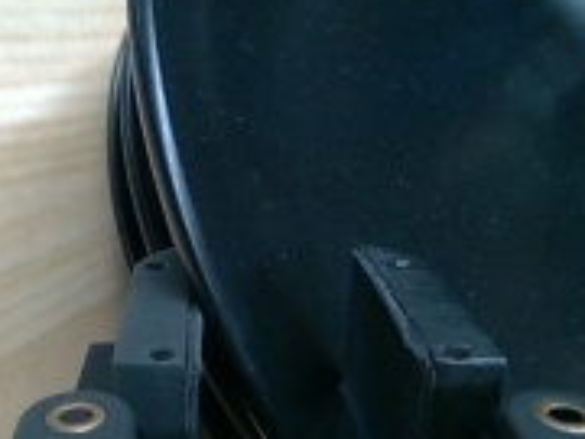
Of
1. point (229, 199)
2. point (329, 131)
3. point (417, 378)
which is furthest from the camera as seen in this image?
point (329, 131)

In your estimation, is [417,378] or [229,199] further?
[229,199]

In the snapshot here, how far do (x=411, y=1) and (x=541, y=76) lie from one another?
0.049 meters

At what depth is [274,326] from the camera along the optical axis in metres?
0.110

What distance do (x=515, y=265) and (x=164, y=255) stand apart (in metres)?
0.115

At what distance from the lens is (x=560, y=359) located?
18.7cm

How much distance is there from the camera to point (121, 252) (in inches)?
6.84

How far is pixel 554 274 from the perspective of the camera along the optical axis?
19.8 cm

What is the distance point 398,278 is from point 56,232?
0.321 feet

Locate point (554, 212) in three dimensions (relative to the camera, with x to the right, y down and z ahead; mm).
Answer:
(72, -1, 206)

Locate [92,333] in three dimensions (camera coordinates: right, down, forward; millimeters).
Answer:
(-46, 26, 157)

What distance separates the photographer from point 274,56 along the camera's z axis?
6.25 inches

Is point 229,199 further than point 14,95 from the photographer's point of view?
No

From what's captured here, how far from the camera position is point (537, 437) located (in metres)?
0.068

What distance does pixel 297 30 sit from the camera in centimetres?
16.8

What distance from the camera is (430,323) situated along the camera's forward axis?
0.083 metres

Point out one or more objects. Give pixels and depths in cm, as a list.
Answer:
- top black plate (433, 170): 18.5 cm

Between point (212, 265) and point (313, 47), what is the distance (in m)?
0.093
